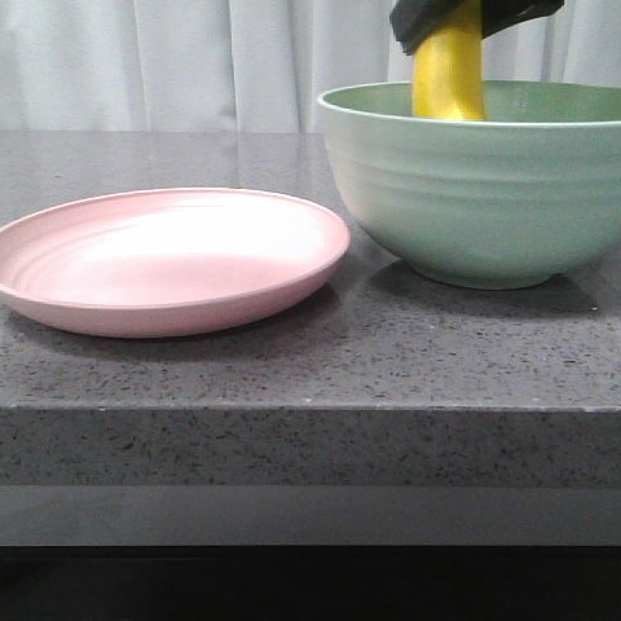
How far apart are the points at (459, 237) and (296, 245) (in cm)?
13.5
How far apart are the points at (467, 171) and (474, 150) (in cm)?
1.0
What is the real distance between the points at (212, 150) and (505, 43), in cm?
39.8
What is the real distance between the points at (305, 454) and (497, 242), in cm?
13.2
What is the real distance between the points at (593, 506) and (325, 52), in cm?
65.7
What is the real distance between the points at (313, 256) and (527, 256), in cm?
13.1
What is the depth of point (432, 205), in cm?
29.4
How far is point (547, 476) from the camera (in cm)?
26.1
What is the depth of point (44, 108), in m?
0.83
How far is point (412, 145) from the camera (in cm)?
28.4
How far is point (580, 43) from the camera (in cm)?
78.5
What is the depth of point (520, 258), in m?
0.30
